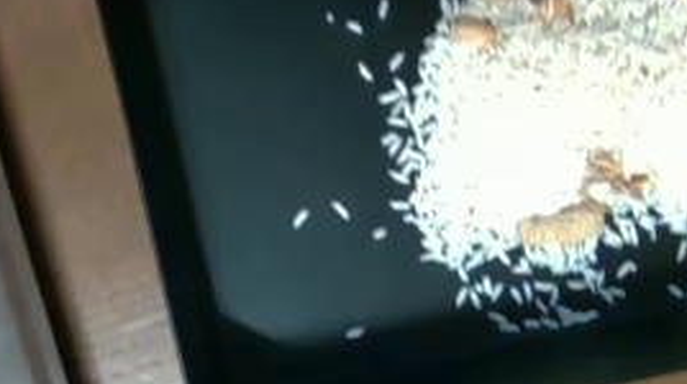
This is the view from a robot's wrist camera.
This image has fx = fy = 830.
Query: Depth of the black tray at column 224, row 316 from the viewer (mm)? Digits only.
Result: 267
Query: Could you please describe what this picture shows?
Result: A slightly blurry close-up shows a dark tray holding a brightly lit pile of small white grains that look like rice, with some brownish-orange pieces among them and a brown surface at the left.
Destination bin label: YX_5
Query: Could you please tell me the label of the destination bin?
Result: The destination bin label is YX_5.
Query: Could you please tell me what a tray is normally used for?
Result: A tray is normally used for holding or carrying things.
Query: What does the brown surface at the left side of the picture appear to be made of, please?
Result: It looks like wood.
